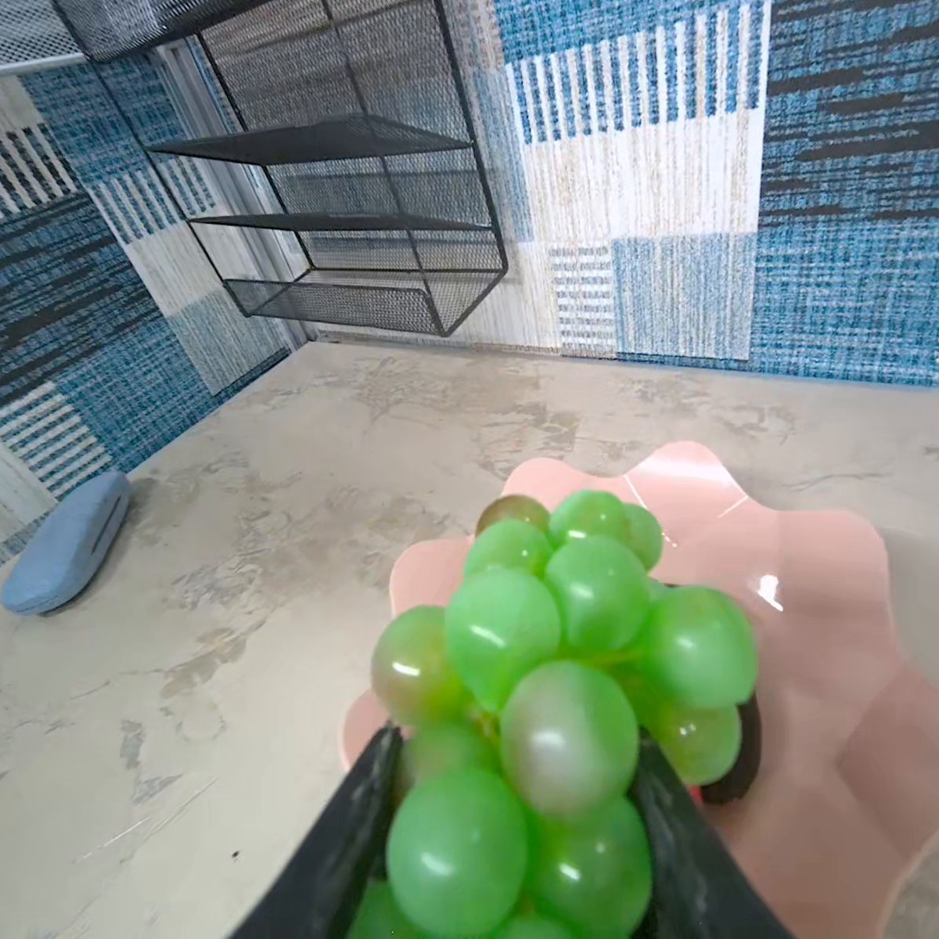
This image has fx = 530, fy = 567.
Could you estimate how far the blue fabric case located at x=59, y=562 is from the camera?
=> Approx. 43.6 cm
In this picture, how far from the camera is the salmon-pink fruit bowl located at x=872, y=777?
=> Approx. 19.8 cm
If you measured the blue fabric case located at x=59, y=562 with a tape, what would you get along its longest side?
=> Approx. 14.4 cm
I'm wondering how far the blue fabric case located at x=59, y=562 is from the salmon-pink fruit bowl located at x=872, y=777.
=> Approx. 56.3 cm
